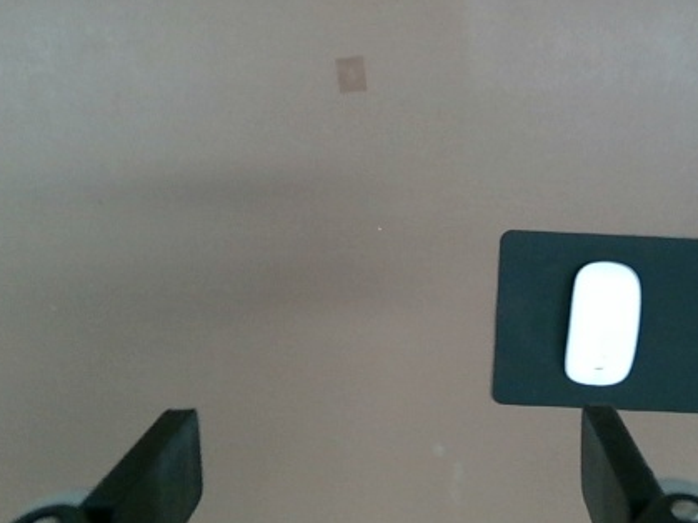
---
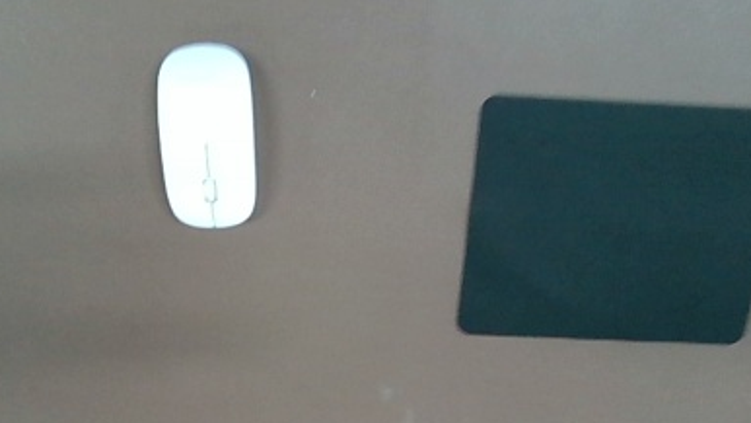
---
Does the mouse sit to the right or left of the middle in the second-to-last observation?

Right

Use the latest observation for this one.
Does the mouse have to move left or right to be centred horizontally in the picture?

Right

